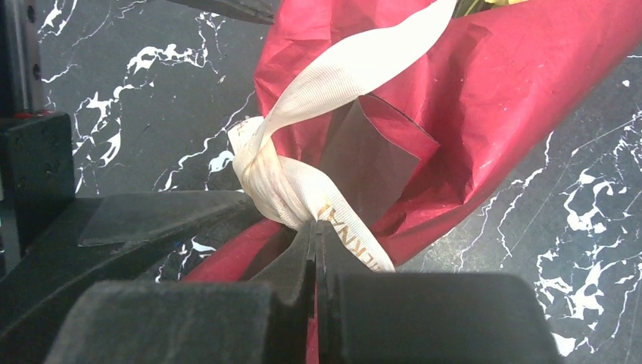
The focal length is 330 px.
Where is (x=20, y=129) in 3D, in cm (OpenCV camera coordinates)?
(-9.4, -1.8, 10.2)

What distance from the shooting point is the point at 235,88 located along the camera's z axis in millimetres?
249

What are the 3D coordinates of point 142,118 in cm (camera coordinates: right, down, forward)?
(-13.9, -5.2, 25.2)

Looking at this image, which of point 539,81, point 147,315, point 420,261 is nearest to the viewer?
point 147,315

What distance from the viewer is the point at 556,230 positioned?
22.0 centimetres

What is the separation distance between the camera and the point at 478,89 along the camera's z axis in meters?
0.156

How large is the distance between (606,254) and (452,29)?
7.20 inches

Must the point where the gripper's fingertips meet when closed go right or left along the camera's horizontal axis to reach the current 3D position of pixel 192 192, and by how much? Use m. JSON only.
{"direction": "left", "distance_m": 0.056}

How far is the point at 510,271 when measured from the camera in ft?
0.722

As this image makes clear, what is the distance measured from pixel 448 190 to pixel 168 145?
0.202 metres

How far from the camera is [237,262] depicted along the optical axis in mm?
175

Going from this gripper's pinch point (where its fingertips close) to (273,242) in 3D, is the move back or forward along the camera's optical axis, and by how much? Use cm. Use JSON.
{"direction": "forward", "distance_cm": 3.1}

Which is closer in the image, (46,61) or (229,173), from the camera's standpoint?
(229,173)

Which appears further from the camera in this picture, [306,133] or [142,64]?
[142,64]

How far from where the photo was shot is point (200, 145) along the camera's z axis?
0.809 ft

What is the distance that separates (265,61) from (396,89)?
84 mm

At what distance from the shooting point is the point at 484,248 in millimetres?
223

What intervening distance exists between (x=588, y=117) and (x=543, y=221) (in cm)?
7.9

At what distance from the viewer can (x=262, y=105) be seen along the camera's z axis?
7.99 inches

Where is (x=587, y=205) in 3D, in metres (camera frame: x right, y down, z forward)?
(0.180, 0.014, 0.221)

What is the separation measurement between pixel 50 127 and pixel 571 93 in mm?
223

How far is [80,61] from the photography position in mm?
262

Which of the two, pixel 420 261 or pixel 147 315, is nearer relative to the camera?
pixel 147 315

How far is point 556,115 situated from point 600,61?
3.2 cm

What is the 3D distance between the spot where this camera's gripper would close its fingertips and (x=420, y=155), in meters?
0.066

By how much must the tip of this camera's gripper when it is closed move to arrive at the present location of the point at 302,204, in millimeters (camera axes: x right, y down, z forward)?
(-1, -9, 1)

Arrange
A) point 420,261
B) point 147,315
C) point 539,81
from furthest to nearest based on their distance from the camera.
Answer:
point 420,261 > point 539,81 > point 147,315
